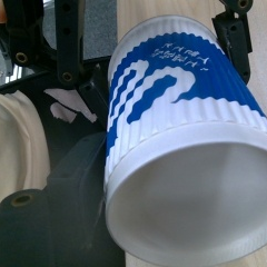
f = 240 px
How far is the point at column 202, row 194 from where the picture was taken, in millimetres? Tell me briefly.
The point at column 202, row 194 is at a depth of 68 millimetres.
Less than 40 millimetres from the camera: is that where the point at column 206, row 118 is? Write 1 for yes and 0 for no.
0
Checking: how far is the point at column 217, row 196 from my camera right now, in millimetres? Tell me briefly.
The distance from the camera to the point at column 217, row 196 is 69 millimetres.
What's the camera depth reading for the point at column 108, row 170, in millimetres? Tell me briefly.
The camera is separated from the point at column 108, row 170 by 68 millimetres.
